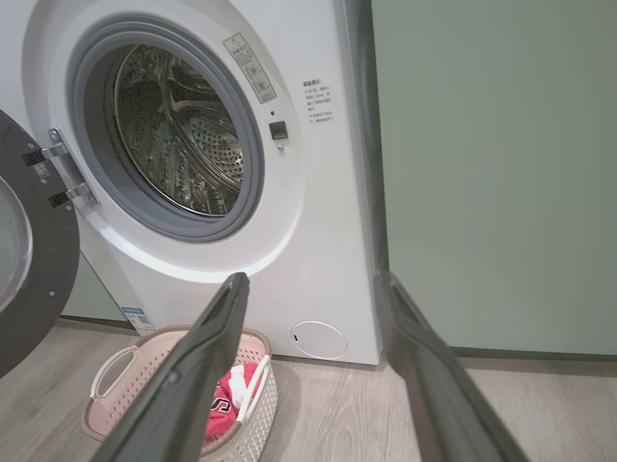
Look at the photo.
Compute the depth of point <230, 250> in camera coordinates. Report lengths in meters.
0.577 meters
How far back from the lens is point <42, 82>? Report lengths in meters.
0.505 meters
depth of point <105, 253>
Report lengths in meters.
0.656 meters
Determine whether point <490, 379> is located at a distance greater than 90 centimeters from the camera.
No
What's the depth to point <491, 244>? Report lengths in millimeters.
436 millimeters
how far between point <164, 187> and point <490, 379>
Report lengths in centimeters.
76.0 centimeters
